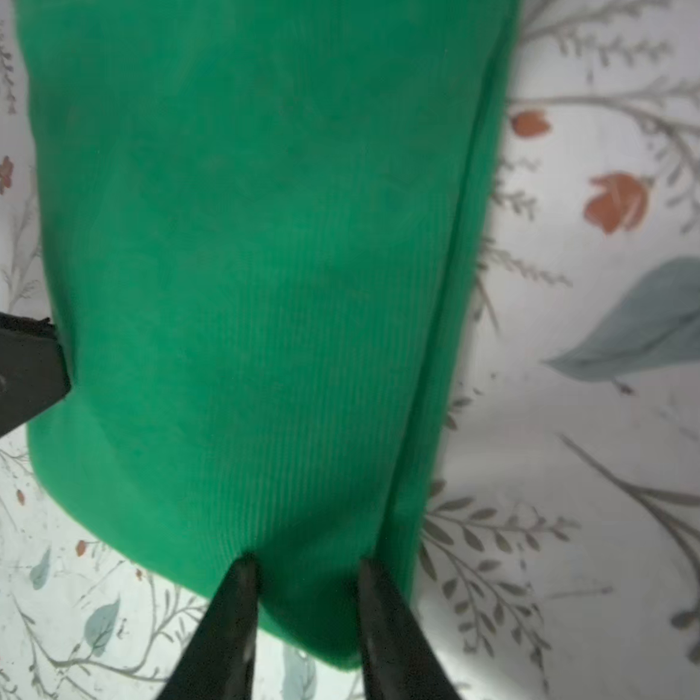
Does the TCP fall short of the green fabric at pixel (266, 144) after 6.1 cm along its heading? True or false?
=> false
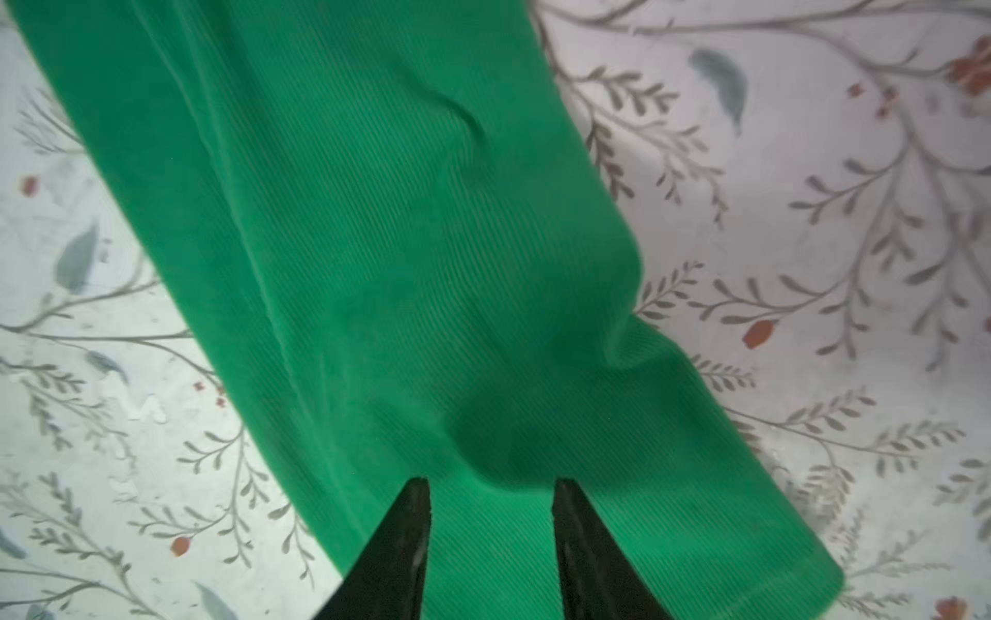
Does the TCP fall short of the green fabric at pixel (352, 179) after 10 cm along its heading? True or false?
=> false
